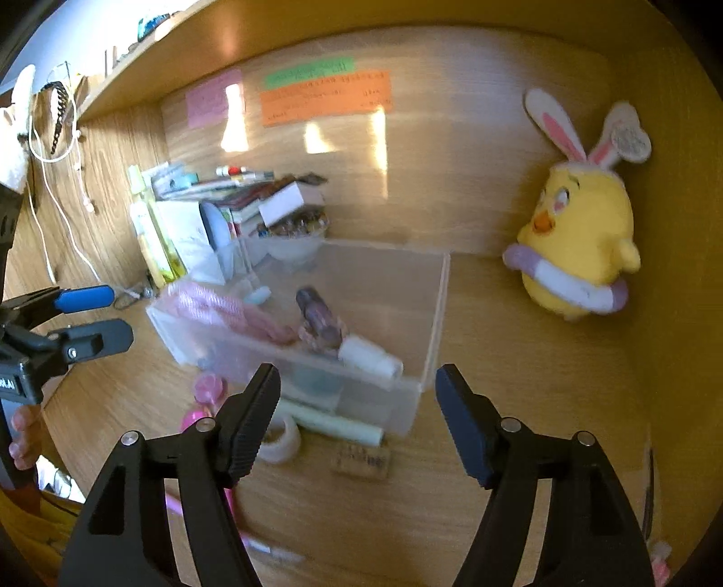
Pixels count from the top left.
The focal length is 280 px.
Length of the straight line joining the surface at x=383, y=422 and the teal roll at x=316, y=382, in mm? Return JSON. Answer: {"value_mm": 56}
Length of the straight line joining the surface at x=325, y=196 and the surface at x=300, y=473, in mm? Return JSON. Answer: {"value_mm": 378}
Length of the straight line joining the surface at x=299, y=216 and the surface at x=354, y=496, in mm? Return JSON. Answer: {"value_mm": 355}
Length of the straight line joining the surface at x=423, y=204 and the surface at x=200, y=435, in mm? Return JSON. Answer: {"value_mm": 388}
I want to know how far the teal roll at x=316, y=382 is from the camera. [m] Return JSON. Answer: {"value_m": 0.178}
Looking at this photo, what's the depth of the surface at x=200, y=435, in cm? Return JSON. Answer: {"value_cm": 6.5}
